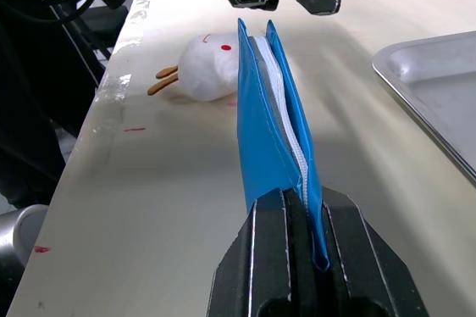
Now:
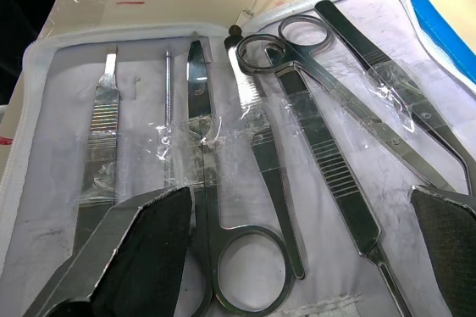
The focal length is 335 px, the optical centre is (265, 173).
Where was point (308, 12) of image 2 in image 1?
hidden
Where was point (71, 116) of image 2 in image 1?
[89, 225]
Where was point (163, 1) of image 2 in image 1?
[158, 128]
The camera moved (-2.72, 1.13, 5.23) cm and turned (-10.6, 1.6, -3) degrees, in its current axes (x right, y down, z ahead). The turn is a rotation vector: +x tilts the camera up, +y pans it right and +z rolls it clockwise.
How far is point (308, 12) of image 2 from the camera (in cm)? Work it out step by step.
Same point in image 1: hidden, so can't triangulate
Depth: about 16.1 cm
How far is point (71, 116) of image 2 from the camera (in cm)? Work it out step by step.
Same point in image 1: (89, 225)
Lens distortion: small
With the camera's turn undone = (89, 225) rotated by (10.6, -1.6, 3) degrees = (78, 153)
Disparity in y = 153 - 116 = 37 px
Pixels from centre = 153 - 173 = -20 px
Depth = (focal length * move down - pixels from centre * move ahead) / disparity = (335 * 1.13 - (-20) * 5.23) / 37 = (378.55 - (-104.6)) / 37 = 483.15 / 37 = 13.1 cm
